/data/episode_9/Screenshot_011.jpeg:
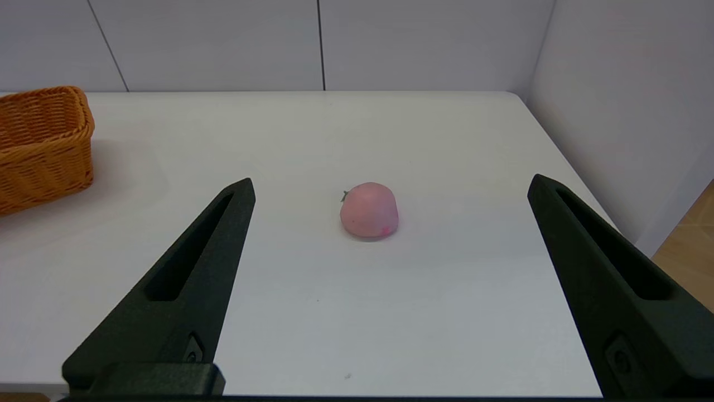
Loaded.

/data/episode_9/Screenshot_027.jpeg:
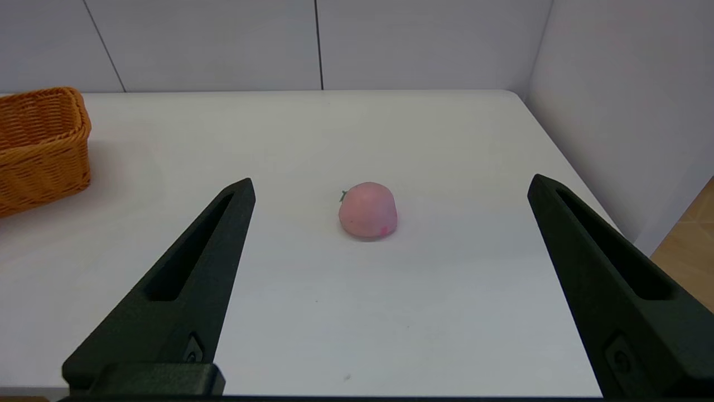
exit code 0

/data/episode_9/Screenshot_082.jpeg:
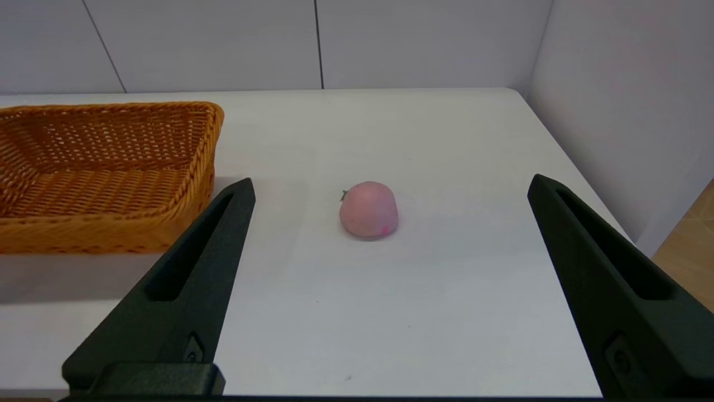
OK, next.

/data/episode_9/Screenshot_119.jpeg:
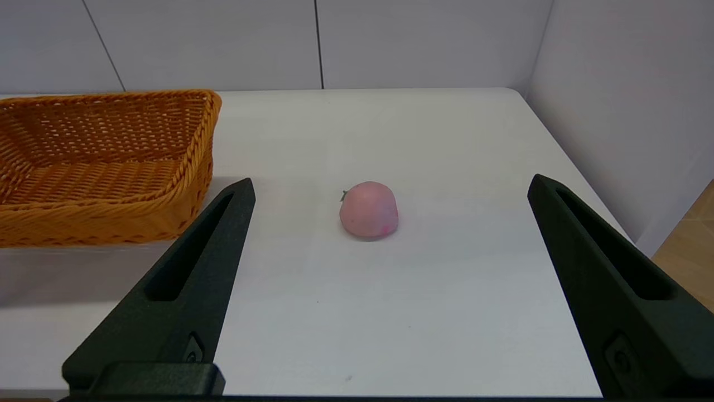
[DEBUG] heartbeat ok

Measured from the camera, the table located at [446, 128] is 54.5 cm away.
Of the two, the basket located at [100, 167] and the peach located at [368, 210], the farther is the basket.
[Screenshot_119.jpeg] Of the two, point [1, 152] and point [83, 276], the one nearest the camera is point [83, 276].
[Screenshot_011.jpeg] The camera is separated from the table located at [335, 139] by 53.0 cm.
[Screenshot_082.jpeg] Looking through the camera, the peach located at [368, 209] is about 33.9 cm away.
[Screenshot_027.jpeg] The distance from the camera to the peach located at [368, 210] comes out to 34.0 cm.
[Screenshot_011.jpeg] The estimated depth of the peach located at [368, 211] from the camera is 34.0 cm.
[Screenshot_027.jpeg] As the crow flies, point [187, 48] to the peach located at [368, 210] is 51.6 cm.
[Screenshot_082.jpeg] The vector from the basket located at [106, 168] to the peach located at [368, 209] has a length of 34.9 cm.
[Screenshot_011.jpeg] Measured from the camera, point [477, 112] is 60.0 cm away.
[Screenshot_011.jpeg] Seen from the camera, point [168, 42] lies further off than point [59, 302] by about 32.2 cm.
